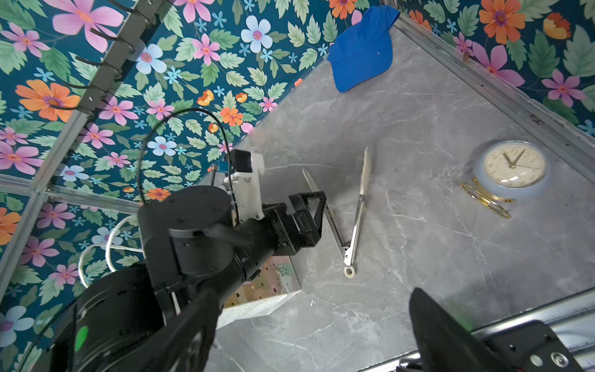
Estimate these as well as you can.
What is the distance between the clock located at (512,171) and the blue cap located at (363,48), measured point to point? Answer: 16.3in
Distance of the blue cap located at (363,48) from the lens? Answer: 21.1in
Looking at this photo, what's the depth of the clock located at (512,171)? Answer: 11.8in
How far back from the lens is the point at (461,92)? Answer: 16.2in
What's the z-distance of the point at (138,61) from the camera? Answer: 21.8in
Looking at this photo, what's the depth of the point at (242,216)? Answer: 10.9in
How far do you reckon the point at (99,87) is from the point at (183,359)? Answer: 28.9in
please estimate depth for the point at (175,176) Answer: 34.3in
